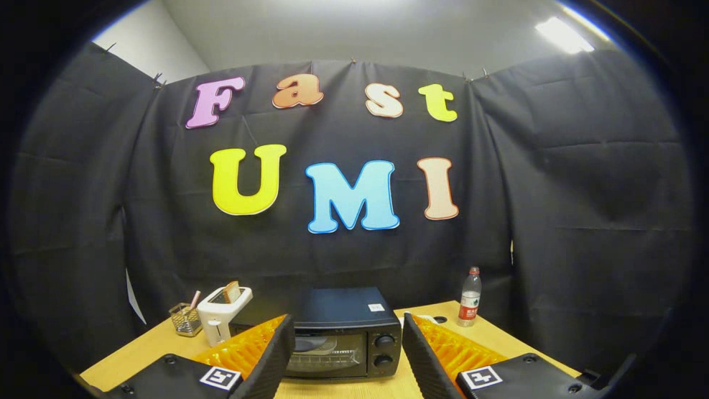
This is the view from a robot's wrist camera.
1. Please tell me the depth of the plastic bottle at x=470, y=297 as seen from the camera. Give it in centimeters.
Roughly 55.8 centimeters from the viewpoint.
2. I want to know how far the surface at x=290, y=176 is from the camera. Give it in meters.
Approximately 0.844 meters.
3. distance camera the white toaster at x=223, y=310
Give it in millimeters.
It's roughly 426 millimeters from the lens.
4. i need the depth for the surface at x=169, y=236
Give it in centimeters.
Depth: 71.3 centimeters.
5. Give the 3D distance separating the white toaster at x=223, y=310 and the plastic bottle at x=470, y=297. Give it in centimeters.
Approximately 67.5 centimeters.
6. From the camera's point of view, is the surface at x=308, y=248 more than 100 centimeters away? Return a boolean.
False
